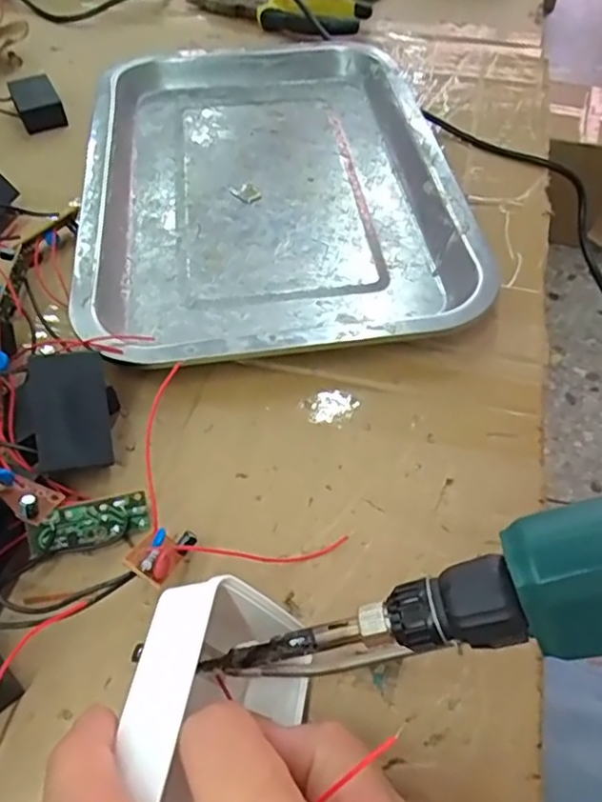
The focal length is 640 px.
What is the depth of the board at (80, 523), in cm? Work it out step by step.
Edges: (27, 536), (149, 513)
True size: about 4.7 cm
Apparent size = sqrt((149 - 27)^2 + (536 - 513)^2) = 124 px
Distance = focal length * true size / apparent size = 640 * 4.7 / 124 = 24.3 cm
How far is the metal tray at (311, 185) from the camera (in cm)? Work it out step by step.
Edges: (72, 273), (499, 275)
True size: about 26.0 cm
Apparent size = sqrt((499 - 72)^2 + (275 - 273)^2) = 427 px
Distance = focal length * true size / apparent size = 640 * 26.0 / 427 = 39.0 cm
